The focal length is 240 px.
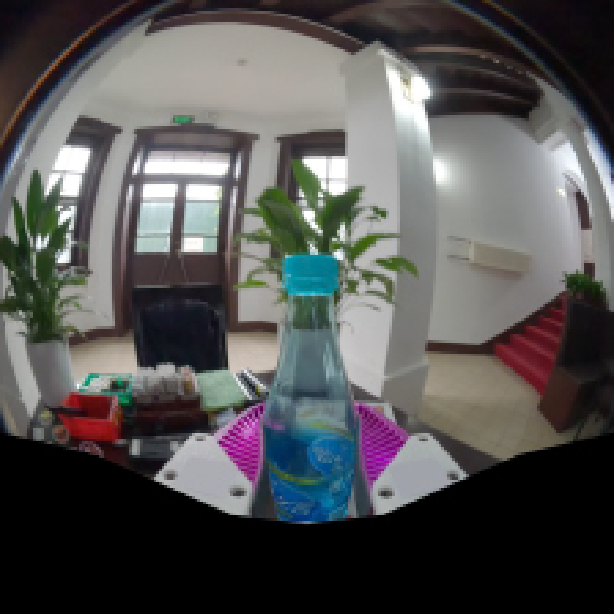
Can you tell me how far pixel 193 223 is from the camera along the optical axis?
3.12 meters

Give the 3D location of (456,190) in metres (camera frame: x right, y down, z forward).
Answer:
(1.984, -1.546, 2.470)

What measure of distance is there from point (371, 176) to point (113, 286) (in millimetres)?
3224

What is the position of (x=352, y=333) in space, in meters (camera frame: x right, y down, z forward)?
(0.251, 0.157, 1.358)

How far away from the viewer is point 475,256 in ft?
8.15

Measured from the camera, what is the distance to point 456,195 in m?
2.49

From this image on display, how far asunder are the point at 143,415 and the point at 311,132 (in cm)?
372.0

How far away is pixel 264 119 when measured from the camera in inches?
109.83

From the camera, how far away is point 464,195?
96.04 inches

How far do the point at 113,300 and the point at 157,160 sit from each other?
2.15 m

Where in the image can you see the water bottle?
[308,385]

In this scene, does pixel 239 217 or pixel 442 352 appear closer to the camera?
pixel 442 352

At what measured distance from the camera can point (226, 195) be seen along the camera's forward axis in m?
3.21

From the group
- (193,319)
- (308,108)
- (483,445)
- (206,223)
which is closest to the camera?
(193,319)

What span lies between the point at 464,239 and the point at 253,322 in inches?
125.35

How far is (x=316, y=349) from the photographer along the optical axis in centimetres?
9.7

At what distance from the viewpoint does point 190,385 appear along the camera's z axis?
423 millimetres

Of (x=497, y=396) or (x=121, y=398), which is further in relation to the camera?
(x=497, y=396)
